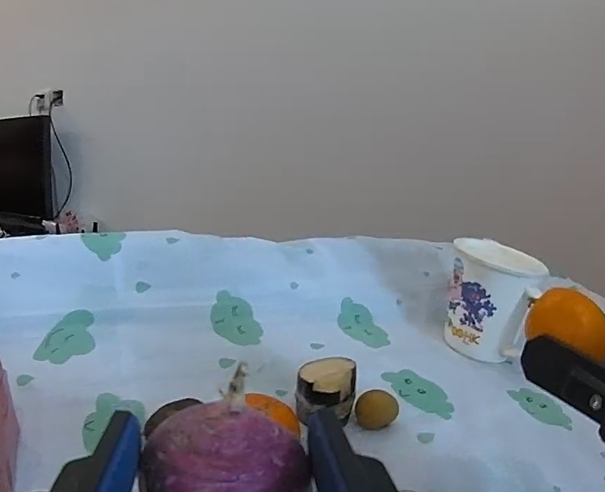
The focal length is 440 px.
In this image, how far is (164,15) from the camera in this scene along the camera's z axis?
1.367 meters

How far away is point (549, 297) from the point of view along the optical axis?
0.155 m

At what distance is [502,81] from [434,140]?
297 mm

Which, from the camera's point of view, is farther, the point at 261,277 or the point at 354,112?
the point at 354,112

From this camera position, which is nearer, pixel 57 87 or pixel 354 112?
pixel 354 112

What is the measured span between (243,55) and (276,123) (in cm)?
26.1

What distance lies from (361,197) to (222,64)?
63.3 cm

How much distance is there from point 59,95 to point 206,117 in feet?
2.356

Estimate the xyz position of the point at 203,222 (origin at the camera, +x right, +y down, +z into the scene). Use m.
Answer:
(-0.345, -0.085, 1.500)

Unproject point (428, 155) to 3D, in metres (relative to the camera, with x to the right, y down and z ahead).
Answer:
(0.385, -0.277, 1.262)

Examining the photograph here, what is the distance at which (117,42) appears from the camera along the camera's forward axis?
143.5cm

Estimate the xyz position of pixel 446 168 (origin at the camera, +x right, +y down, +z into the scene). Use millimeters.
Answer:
(438, -240, 1254)

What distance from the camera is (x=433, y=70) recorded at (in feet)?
3.941

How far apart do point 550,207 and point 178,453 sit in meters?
1.363

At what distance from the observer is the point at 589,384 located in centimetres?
12.0

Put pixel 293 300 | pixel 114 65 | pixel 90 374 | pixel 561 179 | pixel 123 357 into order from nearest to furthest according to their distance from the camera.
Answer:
pixel 90 374
pixel 123 357
pixel 293 300
pixel 561 179
pixel 114 65

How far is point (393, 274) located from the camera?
466mm

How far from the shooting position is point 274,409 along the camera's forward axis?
0.218 m

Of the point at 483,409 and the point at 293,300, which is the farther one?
the point at 293,300

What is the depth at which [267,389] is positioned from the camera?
0.960 feet

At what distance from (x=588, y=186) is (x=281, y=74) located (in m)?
1.020

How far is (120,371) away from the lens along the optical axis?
0.923 ft

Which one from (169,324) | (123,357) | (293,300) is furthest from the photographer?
(293,300)
